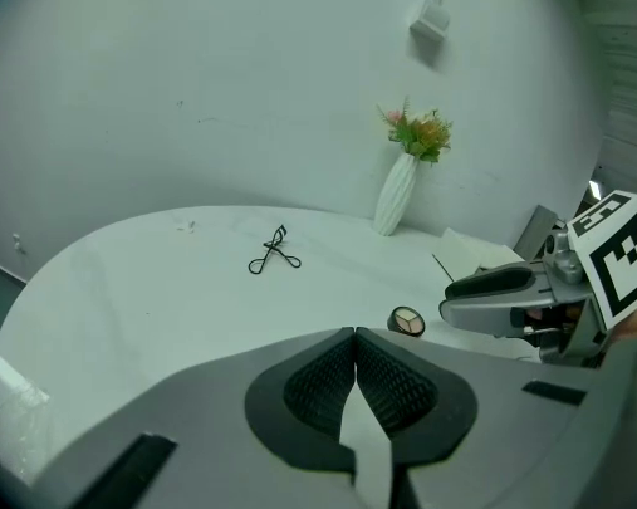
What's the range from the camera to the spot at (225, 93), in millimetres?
322 millimetres

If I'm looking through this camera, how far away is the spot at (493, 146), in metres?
0.419 metres

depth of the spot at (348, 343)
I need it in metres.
0.101 metres

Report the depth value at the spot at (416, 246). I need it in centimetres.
45.2 centimetres

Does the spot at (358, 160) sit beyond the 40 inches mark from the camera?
No

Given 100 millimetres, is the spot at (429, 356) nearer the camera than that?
Yes

